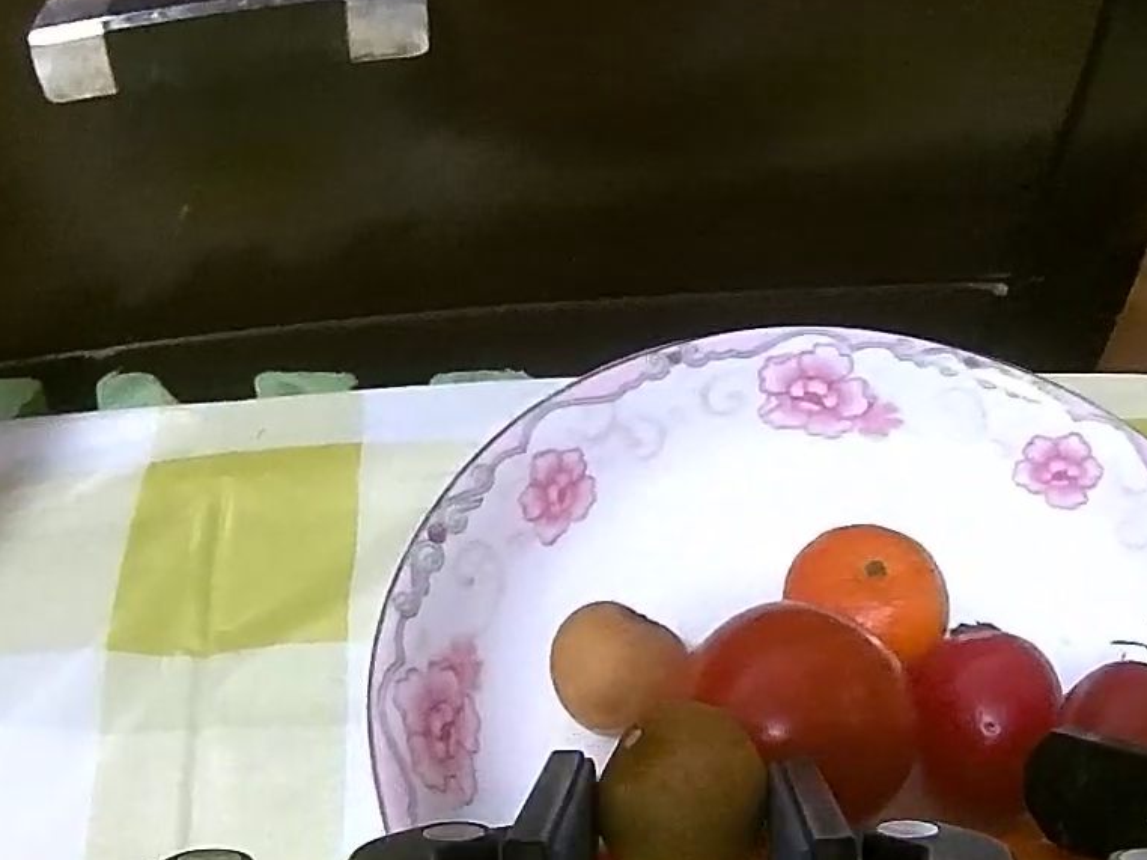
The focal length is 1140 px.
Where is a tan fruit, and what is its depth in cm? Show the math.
Position in the image: (614, 658)
Edge pixels: (559, 699), (666, 628)
Apparent size = √((666 − 559)² + (699 − 628)²) = 128 px
Physical size ≈ 2.3 cm
Distance from the camera = focal length × physical size ÷ apparent size = 1140 × 2.3 ÷ 128 = 20.5 cm
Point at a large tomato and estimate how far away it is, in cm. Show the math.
Position in the image: (803, 696)
Edge pixels: (730, 621), (909, 775)
Apparent size = √((909 − 730)² + (775 − 621)²) = 236 px
Physical size ≈ 4.0 cm
Distance from the camera = focal length × physical size ÷ apparent size = 1140 × 4.0 ÷ 236 = 19.3 cm
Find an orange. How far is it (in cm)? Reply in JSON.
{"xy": [866, 579], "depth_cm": 21.3}
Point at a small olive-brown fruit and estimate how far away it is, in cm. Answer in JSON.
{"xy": [682, 786], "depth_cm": 14.6}
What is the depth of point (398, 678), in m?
0.190
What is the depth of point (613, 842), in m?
0.150
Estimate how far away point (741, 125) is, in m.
0.284
